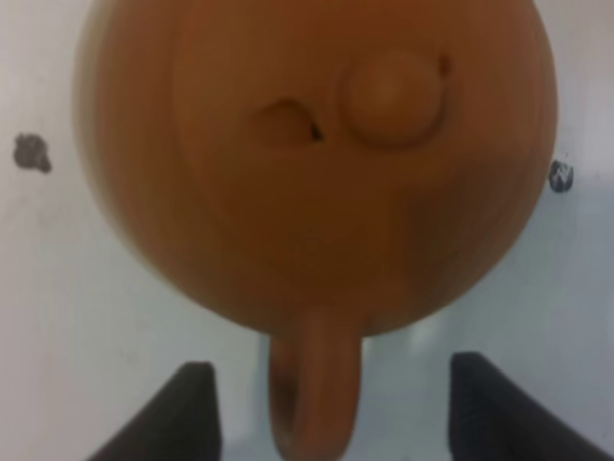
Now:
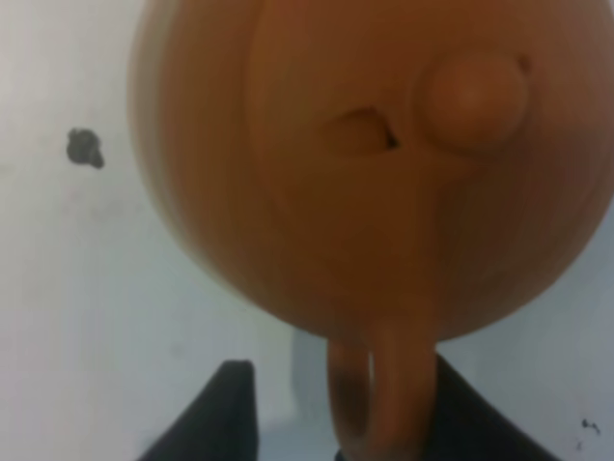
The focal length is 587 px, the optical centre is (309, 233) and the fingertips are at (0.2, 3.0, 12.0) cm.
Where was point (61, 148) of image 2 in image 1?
[8, 153]
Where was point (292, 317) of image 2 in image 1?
[232, 314]
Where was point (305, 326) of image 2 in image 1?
[247, 323]
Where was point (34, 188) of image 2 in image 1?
out of view
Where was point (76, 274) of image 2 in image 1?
[25, 280]
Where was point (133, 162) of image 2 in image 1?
[81, 167]
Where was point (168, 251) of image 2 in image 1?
[118, 255]
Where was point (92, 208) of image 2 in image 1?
[39, 213]
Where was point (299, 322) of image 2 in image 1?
[241, 319]
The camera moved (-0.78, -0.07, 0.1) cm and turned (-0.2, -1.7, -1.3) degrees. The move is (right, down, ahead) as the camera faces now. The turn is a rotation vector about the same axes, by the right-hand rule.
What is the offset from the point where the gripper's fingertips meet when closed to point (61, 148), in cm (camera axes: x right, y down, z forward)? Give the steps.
Match in image 1: (8, 153)
Lens distortion: small
Without the rotation = (8, 153) rotated by (0.2, 1.7, 1.3) degrees = (31, 146)
Disparity in x = 31 - 61 = -30 px
Pixels from centre = 31 - 309 = -278 px
Depth = (focal length * move right - pixels from centre * move ahead) / disparity = (587 * (-0.78) - (-278) * 0.1) / (-30) = (-457.86 - (-27.8)) / (-30) = -430.06 / (-30) = 14.3 cm
Right of the camera = (x - centre x) * depth / focal length = (61 - 309) * 14.3 / 587 = -6.0 cm
Down from the camera = (y - centre y) * depth / focal length = (148 - 233) * 14.3 / 587 = -2.1 cm
Offset = (right, down, depth) - fingertips = (-6.0, -2.1, 14.3) - (0.2, 3.0, 12.0) = (-6.2, -5.1, 2.3) cm
If I closed now, would that point be between the fingertips? no
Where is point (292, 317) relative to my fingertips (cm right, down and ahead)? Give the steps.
Match in image 1: (232, 314)
Lens distortion: small
Without the rotation = (232, 314) rotated by (0.2, 1.7, 1.3) degrees = (248, 310)
Disparity in x = 248 - 292 = -44 px
Pixels from centre = 248 - 309 = -61 px
Depth = (focal length * move right - pixels from centre * move ahead) / disparity = (587 * (-0.78) - (-61) * 0.1) / (-44) = (-457.86 - (-6.1)) / (-44) = -451.76 / (-44) = 10.3 cm
Right of the camera = (x - centre x) * depth / focal length = (292 - 309) * 10.3 / 587 = -0.3 cm
Down from the camera = (y - centre y) * depth / focal length = (317 - 233) * 10.3 / 587 = 1.5 cm
Offset = (right, down, depth) - fingertips = (-0.3, 1.5, 10.3) - (0.2, 3.0, 12.0) = (-0.5, -1.5, -1.7) cm
If I closed now, would that point be between the fingertips? no
